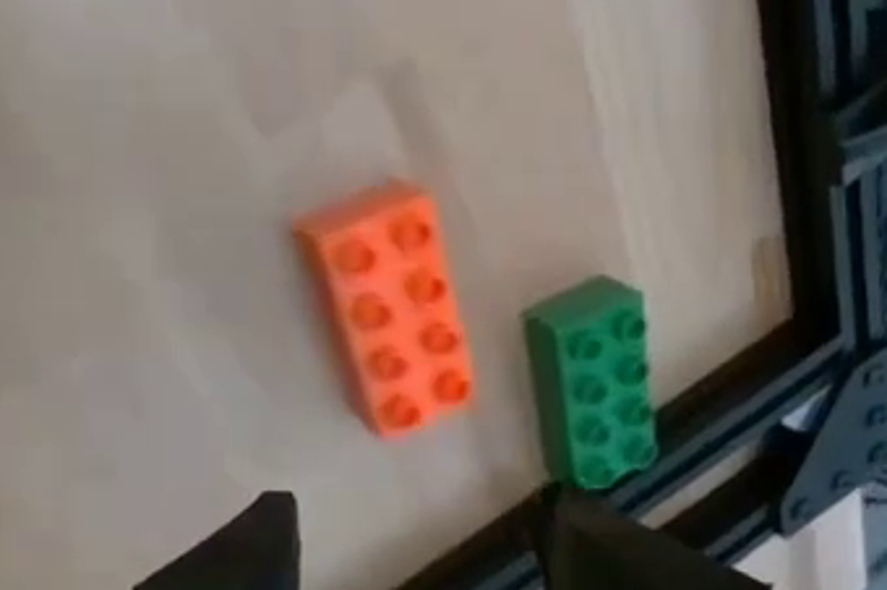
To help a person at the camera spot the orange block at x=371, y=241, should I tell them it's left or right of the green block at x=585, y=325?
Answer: Left
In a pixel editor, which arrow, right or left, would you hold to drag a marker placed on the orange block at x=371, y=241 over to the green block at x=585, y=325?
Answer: Right
